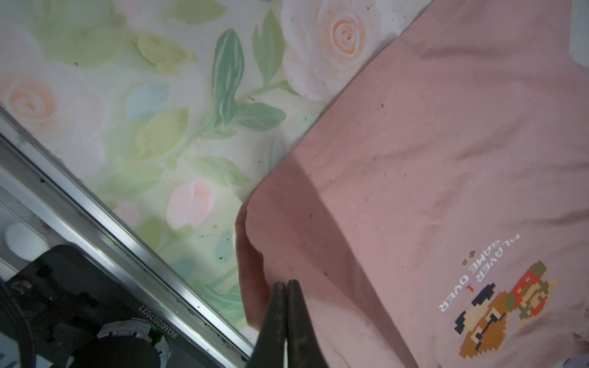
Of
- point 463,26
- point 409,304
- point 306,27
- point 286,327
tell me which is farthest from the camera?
point 409,304

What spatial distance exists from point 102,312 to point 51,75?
0.168m

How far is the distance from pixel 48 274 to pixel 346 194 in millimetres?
245

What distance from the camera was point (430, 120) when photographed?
0.216 metres

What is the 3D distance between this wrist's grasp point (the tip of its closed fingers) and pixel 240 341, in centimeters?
19.4

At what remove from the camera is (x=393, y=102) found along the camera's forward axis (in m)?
0.202

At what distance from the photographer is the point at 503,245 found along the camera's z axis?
11.12 inches

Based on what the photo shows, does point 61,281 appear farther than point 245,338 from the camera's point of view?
No

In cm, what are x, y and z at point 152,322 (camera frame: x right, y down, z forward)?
(-11.7, 11.8, 17.9)

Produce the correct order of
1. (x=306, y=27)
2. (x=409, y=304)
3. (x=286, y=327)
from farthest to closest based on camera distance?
1. (x=409, y=304)
2. (x=306, y=27)
3. (x=286, y=327)

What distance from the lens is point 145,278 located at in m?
0.178

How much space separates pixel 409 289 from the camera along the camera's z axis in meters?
0.257

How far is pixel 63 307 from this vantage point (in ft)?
0.508

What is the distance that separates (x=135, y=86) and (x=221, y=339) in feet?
0.781

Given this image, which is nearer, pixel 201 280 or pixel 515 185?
pixel 201 280

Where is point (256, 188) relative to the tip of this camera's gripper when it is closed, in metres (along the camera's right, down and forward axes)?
(-0.027, -0.042, 0.091)

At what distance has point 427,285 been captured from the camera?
263 millimetres

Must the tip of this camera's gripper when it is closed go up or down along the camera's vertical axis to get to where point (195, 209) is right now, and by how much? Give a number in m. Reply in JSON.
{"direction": "up", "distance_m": 0.025}

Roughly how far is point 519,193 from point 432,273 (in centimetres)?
15.4

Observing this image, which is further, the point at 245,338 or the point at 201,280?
the point at 245,338

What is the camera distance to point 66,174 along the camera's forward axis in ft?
0.492

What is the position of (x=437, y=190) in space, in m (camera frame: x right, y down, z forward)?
(0.172, 0.015, 0.236)

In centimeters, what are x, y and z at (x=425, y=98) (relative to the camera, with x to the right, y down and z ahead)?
(14.1, -7.5, 21.0)

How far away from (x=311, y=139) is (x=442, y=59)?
15.5cm

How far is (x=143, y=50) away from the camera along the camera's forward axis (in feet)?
0.481

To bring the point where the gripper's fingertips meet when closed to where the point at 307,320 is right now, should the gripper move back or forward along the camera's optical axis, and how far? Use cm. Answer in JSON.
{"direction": "back", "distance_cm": 2.4}

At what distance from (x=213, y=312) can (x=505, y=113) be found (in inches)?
15.00
